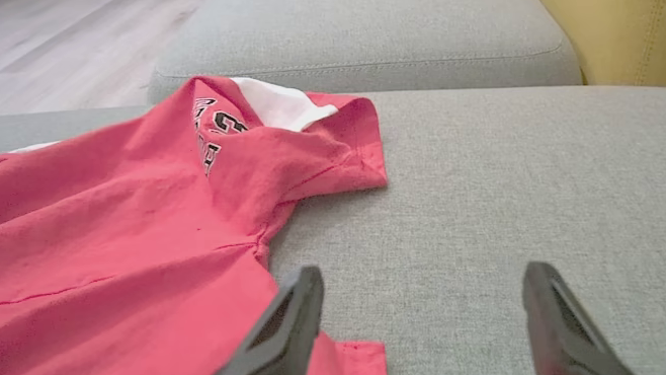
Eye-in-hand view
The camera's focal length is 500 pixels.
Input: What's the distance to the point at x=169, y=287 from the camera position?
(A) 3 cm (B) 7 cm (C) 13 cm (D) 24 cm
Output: D
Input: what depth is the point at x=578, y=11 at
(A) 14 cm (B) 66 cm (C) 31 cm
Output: B
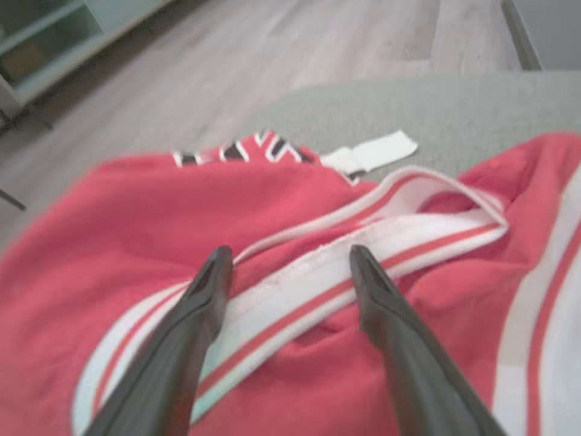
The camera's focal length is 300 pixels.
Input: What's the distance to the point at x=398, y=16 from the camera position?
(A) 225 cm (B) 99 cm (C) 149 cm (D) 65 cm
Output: C
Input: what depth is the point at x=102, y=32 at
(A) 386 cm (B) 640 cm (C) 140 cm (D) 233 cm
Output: C
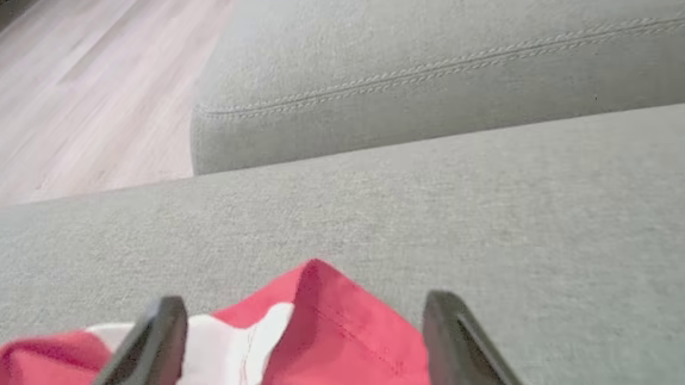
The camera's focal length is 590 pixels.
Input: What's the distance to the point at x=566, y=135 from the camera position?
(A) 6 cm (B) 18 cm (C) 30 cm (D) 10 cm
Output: C
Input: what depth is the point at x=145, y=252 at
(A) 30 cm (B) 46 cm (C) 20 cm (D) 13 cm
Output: A
